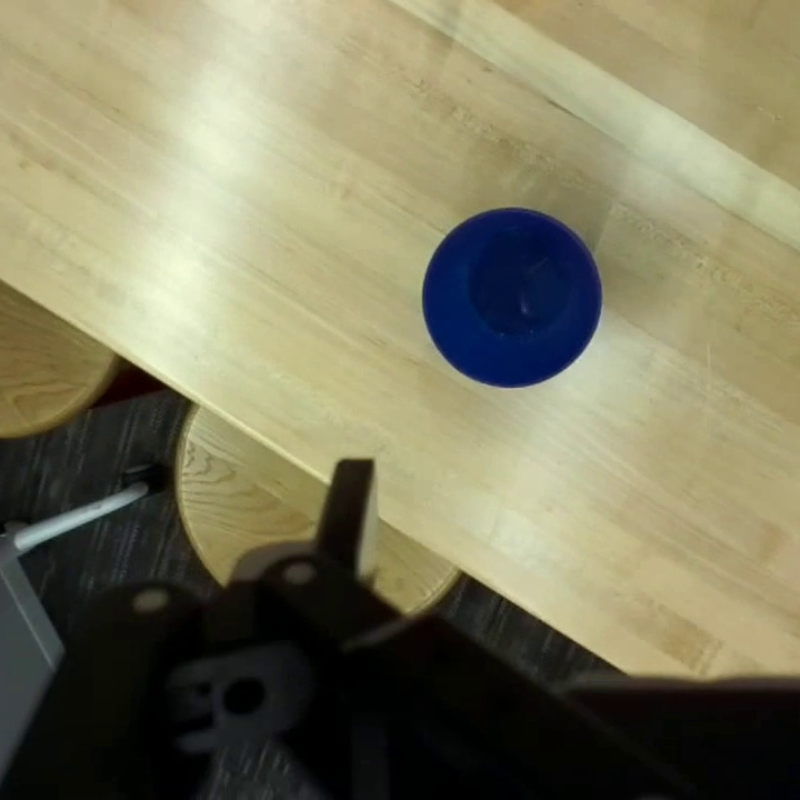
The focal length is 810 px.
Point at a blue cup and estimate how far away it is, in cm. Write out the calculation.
Location: (511, 292)
Edge pixels: (448, 360), (574, 234)
Size in pixels = √((574 − 448)² + (360 − 234)²) = 178 px
Real size ≈ 8.1 cm
Depth = focal length × real size / size in pixels = 810 × 8.1 / 178 = 36.9 cm
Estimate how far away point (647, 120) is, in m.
0.439
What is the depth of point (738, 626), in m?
0.489
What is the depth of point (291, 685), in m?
0.114
